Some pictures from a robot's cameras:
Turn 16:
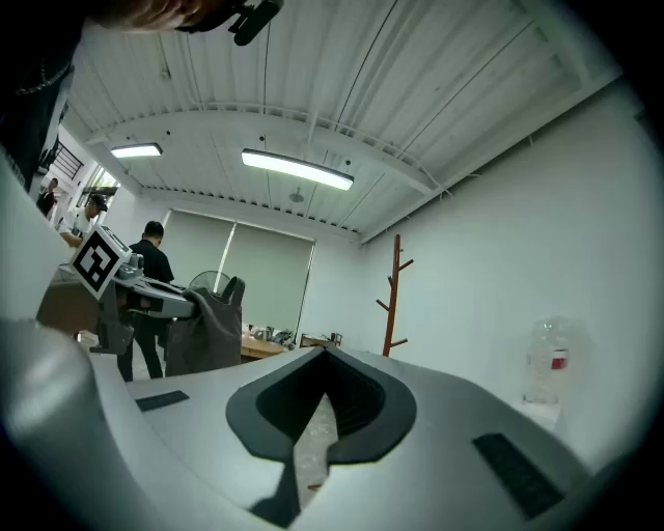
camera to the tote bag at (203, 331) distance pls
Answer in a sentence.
It's about 0.19 m away.

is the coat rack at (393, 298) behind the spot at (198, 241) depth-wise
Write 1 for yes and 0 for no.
0

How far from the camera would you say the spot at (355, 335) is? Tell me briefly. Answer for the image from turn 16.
Around 2.81 m.

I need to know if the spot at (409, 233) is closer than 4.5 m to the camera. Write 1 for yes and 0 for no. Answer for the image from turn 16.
1

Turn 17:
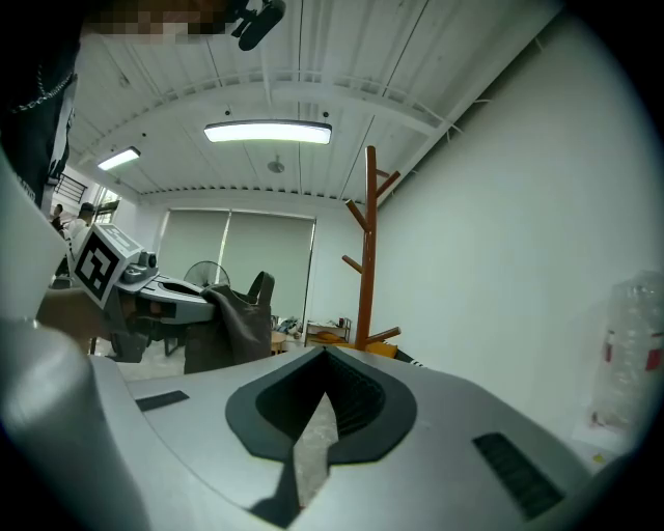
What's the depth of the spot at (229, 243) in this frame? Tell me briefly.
2.62 m.

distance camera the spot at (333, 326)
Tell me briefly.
Approximately 2.33 m.

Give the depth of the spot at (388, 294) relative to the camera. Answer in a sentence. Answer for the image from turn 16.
I'd estimate 2.25 m.

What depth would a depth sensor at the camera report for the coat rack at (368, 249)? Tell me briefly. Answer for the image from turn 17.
Somewhere near 0.39 m.

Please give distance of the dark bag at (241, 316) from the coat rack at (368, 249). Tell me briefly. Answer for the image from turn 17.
approx 0.32 m

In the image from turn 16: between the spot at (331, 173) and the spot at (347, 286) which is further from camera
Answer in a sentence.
The spot at (347, 286) lies farther out.

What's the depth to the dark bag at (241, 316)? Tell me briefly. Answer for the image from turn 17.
0.19 m.

